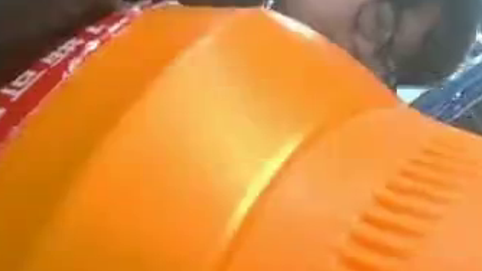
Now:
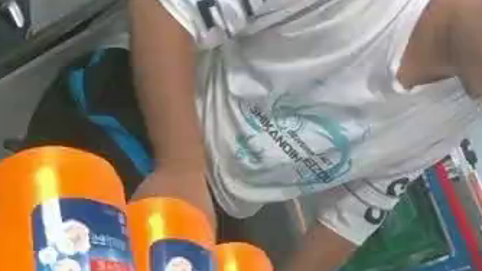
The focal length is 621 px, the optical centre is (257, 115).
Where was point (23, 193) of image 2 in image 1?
moved
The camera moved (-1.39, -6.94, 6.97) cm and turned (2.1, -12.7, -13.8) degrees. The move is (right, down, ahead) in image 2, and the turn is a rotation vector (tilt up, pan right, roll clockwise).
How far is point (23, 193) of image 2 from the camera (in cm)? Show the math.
Match in image 1: it moved, so can't triangulate
Depth ≈ 34.9 cm
